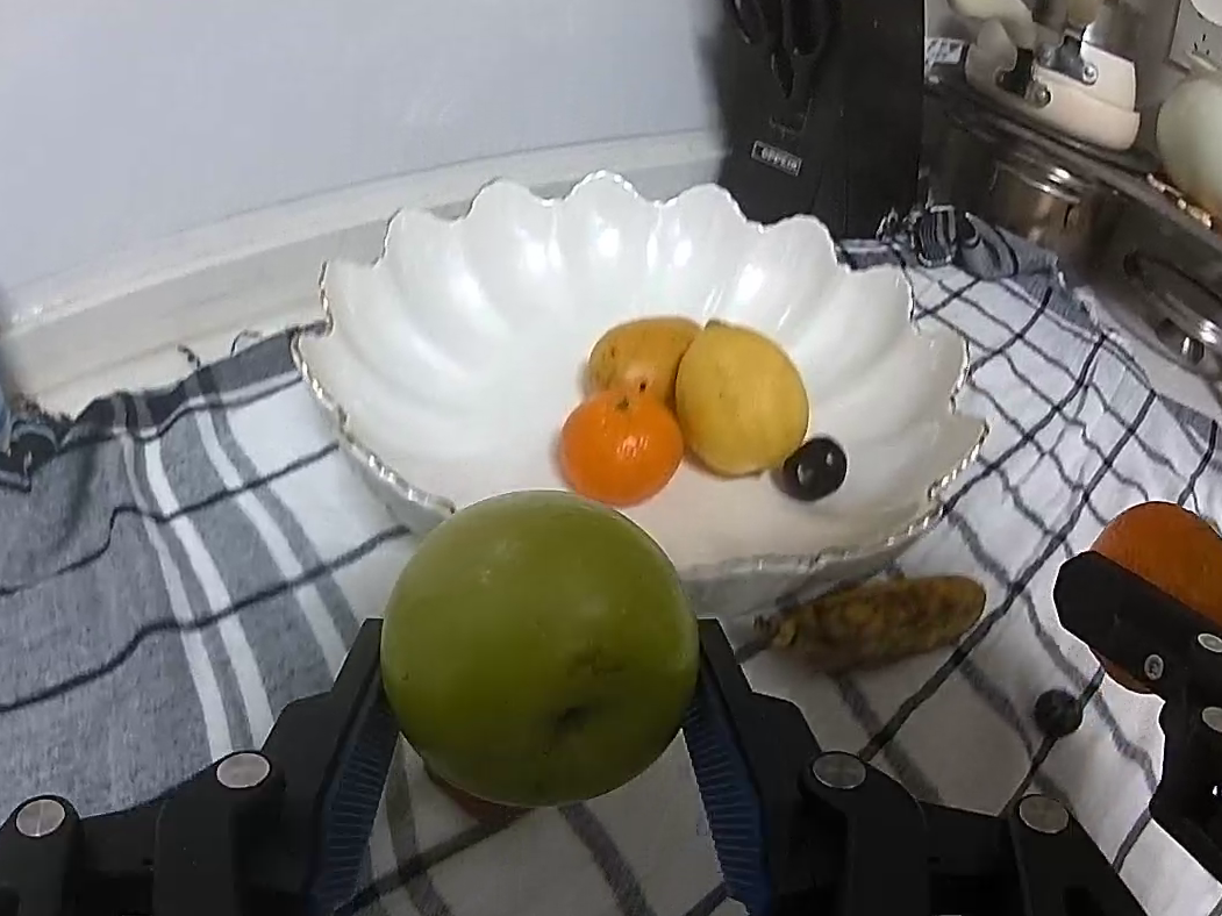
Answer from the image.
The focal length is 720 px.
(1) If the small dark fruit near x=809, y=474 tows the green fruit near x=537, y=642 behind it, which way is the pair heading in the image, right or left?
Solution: right
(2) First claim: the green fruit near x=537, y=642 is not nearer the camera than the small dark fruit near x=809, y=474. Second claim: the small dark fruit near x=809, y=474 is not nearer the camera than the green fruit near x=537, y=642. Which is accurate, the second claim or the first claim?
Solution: the second claim
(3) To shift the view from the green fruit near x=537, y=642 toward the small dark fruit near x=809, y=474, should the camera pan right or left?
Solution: right
